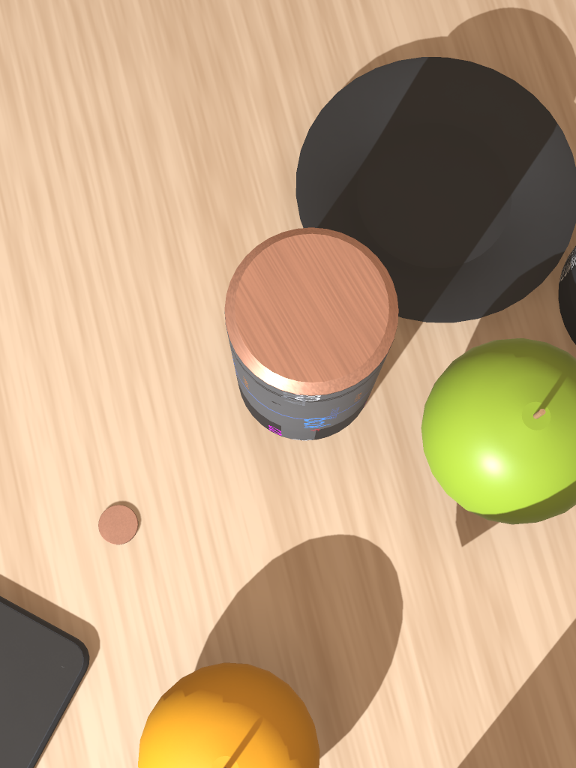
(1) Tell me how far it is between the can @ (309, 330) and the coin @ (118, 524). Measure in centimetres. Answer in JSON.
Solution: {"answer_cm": 16.2}
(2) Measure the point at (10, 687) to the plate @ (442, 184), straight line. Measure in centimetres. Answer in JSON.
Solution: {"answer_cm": 32.1}
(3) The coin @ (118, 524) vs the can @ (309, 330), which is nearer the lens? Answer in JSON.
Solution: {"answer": "can"}
